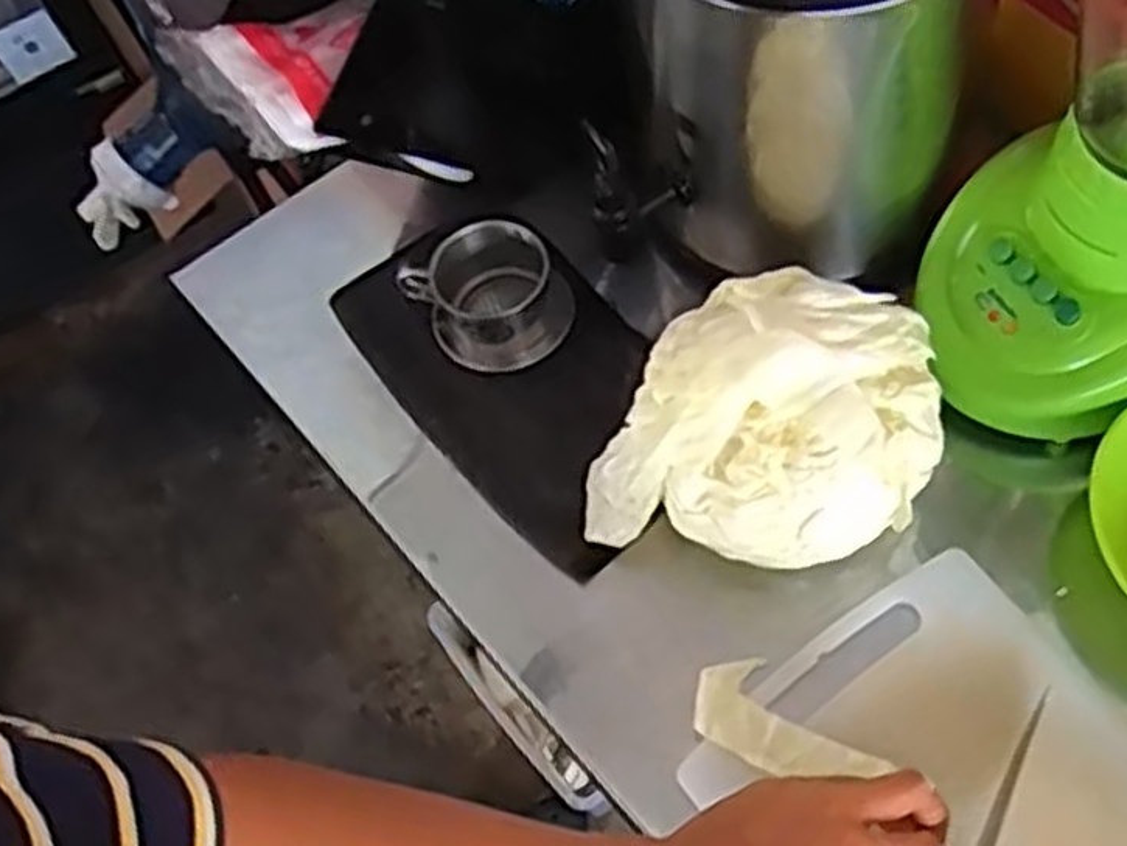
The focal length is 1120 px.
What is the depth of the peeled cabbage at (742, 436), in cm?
63.7
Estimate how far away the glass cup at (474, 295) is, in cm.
71.9
